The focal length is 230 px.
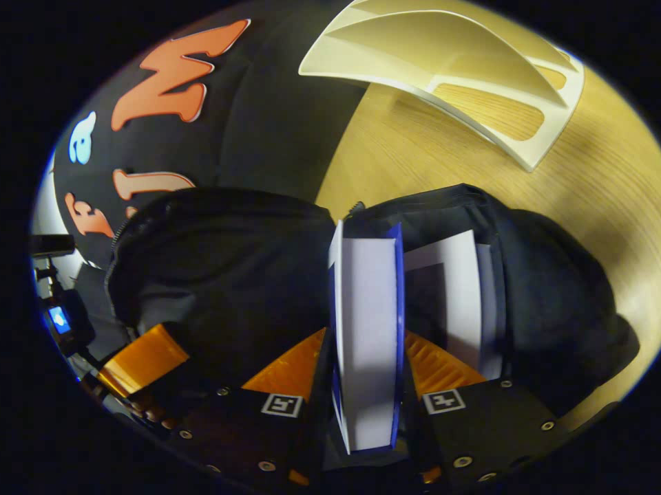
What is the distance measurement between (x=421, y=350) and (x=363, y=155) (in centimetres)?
40.1

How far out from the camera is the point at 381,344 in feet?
0.33

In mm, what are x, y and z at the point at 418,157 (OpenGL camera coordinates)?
(107, 131, -242)

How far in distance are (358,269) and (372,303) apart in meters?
0.02

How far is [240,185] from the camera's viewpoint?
577mm

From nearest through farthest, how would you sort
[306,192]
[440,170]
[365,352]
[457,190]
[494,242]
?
1. [365,352]
2. [494,242]
3. [457,190]
4. [440,170]
5. [306,192]

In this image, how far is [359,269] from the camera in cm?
11.2

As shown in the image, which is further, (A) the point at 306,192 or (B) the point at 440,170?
(A) the point at 306,192

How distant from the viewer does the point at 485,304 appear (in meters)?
0.11

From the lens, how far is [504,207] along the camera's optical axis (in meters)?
0.12

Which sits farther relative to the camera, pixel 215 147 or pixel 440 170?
pixel 215 147

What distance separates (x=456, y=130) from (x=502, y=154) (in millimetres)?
72

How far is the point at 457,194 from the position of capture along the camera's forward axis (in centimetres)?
16.1

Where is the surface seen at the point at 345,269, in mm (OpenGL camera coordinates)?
(7, -12, -112)

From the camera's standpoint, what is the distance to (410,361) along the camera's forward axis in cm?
9.2

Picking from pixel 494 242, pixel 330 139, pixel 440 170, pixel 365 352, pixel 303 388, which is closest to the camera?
pixel 303 388

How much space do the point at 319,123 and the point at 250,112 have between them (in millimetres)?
176

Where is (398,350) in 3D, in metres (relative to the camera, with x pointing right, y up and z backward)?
(0.033, -0.059, -0.096)

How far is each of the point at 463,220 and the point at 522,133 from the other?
0.355ft

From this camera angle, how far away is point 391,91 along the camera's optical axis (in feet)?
1.03

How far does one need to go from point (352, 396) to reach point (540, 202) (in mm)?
187

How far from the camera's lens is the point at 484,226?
13.3cm

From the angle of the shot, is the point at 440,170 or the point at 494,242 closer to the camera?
the point at 494,242
